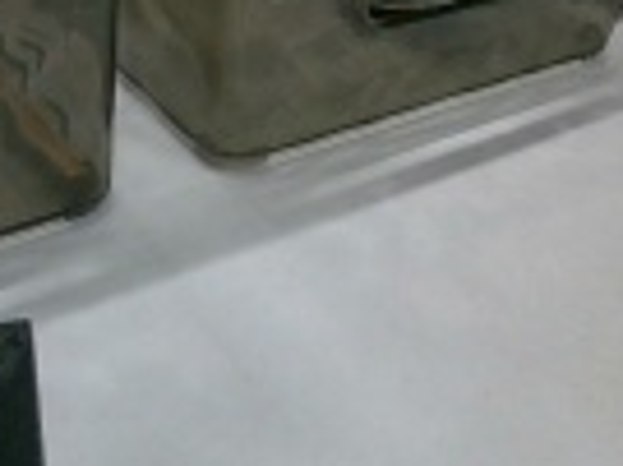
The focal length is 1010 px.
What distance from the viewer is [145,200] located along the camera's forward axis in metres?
0.231

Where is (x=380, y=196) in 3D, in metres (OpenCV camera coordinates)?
(0.017, -0.009, 0.246)

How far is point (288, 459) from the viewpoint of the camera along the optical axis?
179 millimetres

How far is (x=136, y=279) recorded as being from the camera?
0.210 meters

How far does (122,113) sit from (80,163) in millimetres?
45

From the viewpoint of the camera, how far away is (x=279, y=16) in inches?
8.73

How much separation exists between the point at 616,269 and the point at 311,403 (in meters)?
0.089

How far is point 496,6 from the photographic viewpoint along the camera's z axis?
0.267m

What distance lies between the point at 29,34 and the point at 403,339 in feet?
0.308

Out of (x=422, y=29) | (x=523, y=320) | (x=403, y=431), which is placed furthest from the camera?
(x=422, y=29)

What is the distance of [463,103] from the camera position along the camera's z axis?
0.284 m

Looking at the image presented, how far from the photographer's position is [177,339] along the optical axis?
198mm

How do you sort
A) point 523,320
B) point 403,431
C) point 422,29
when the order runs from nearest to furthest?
point 403,431
point 523,320
point 422,29

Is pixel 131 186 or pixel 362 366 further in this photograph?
pixel 131 186

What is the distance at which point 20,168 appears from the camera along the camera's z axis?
0.203m

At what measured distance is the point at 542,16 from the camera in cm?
28.3

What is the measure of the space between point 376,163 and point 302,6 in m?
0.049

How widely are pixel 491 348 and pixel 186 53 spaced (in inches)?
3.82

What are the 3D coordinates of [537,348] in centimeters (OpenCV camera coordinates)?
(4.8, 2.5, 21.2)

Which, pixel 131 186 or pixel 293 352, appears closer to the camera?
pixel 293 352

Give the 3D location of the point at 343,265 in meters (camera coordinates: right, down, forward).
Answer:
(0.007, 0.007, 0.223)
